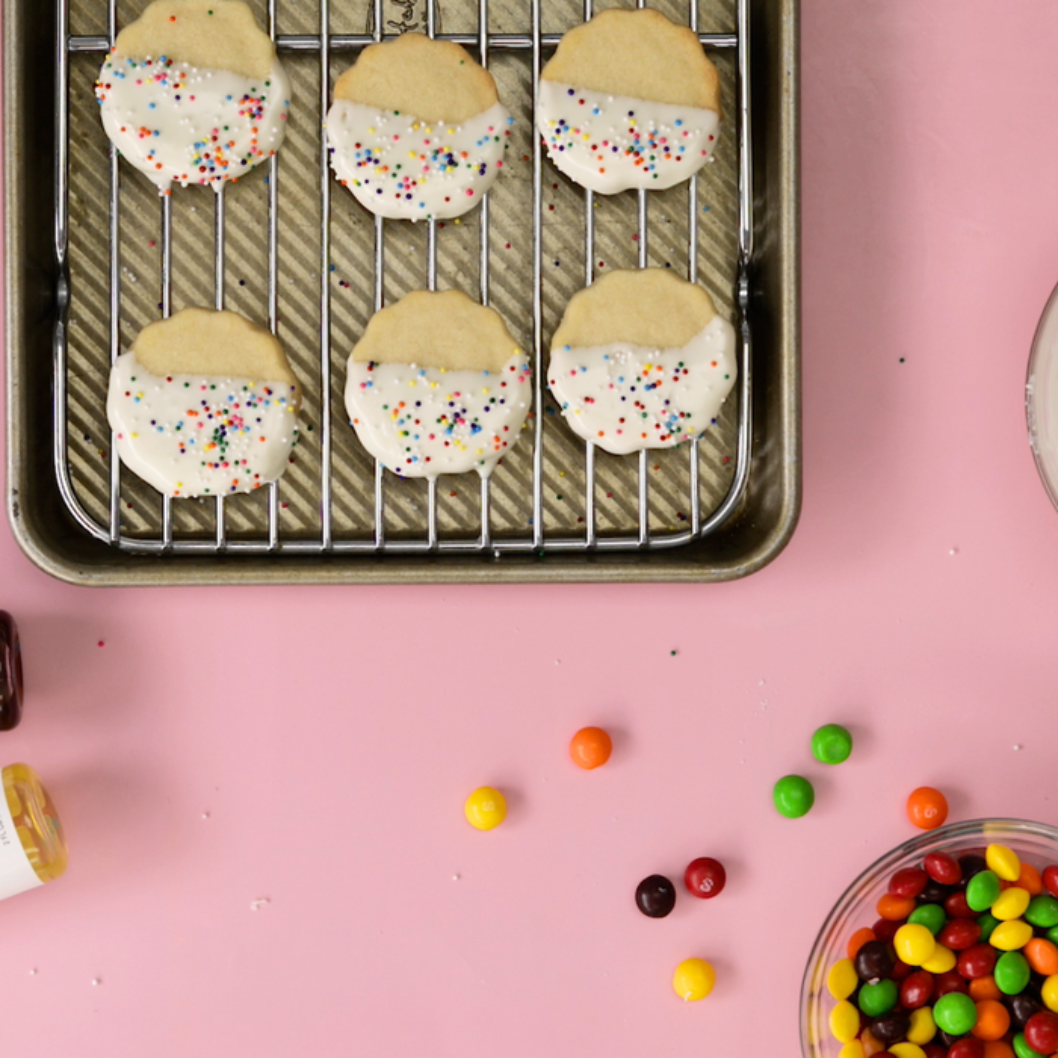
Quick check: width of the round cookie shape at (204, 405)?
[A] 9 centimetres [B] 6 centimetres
[B]
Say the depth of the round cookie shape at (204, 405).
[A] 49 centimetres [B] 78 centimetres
[A]
